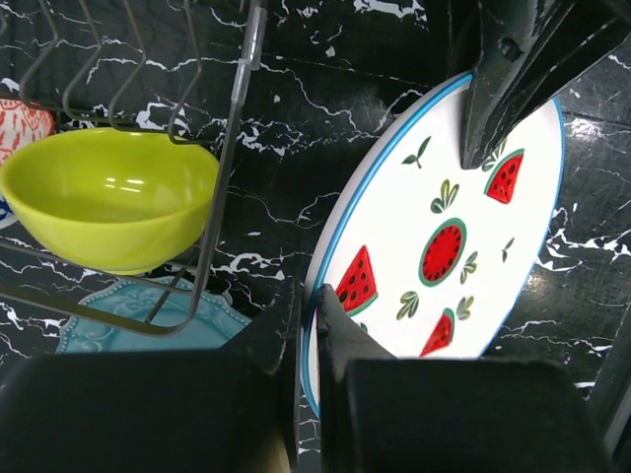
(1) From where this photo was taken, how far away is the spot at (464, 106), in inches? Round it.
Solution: 6 inches or so.
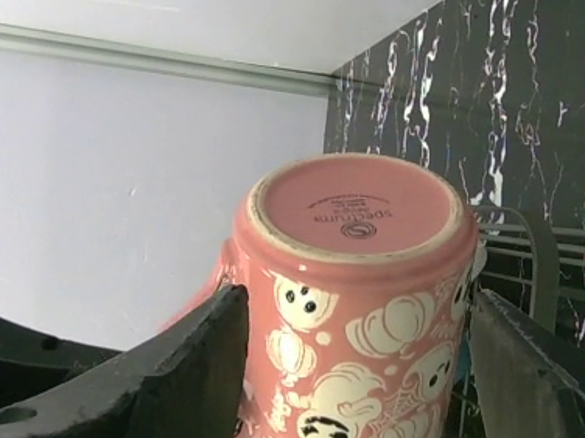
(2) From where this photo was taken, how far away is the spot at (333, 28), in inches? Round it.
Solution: 28 inches or so.
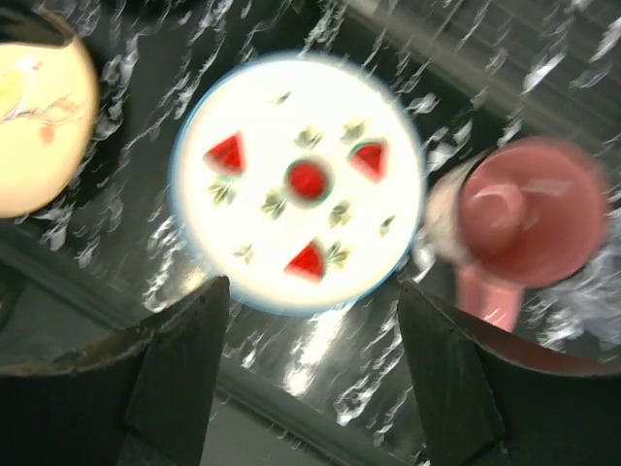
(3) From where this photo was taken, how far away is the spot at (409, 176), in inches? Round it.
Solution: 13 inches or so.
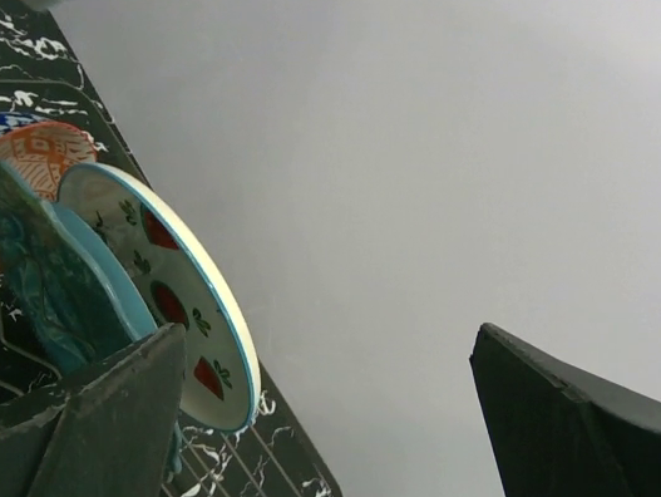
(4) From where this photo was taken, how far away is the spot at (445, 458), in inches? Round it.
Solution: 21 inches or so.
